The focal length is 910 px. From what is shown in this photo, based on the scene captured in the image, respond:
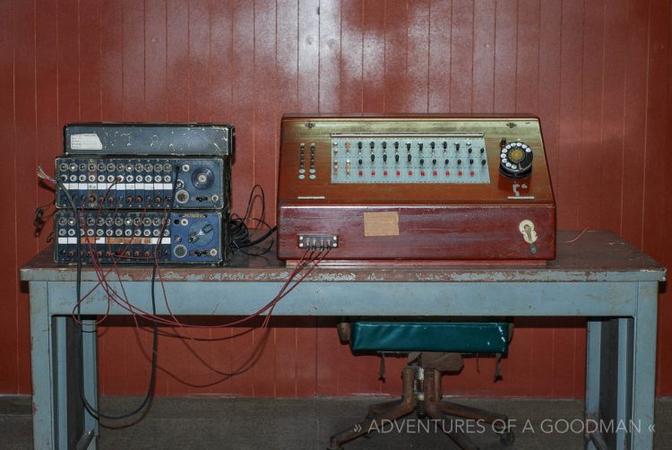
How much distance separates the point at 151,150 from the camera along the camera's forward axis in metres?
2.81

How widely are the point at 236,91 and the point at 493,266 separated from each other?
4.89ft

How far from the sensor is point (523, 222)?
2756mm

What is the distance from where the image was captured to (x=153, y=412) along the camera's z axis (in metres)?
3.80

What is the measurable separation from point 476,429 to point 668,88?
5.26ft

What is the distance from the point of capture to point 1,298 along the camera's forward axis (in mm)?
3854

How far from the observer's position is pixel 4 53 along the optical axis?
372 cm

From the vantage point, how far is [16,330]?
3.87 metres

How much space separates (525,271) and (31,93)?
2.20m

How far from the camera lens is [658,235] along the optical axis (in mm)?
3818

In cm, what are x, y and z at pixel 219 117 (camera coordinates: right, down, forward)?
(-48, -44, 377)

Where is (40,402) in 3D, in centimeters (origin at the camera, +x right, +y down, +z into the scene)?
(-89, 53, 273)

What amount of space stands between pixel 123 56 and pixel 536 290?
1.99m

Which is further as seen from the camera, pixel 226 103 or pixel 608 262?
pixel 226 103

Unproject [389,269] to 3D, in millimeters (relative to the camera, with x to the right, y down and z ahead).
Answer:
(160, 133, 2725)

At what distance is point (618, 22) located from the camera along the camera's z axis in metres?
3.69

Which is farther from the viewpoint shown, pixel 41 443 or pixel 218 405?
pixel 218 405

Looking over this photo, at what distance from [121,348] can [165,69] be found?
1.20 m

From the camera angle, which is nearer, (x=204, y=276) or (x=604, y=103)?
(x=204, y=276)

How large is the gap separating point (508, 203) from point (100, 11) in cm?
192

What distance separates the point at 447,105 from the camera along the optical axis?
375 centimetres
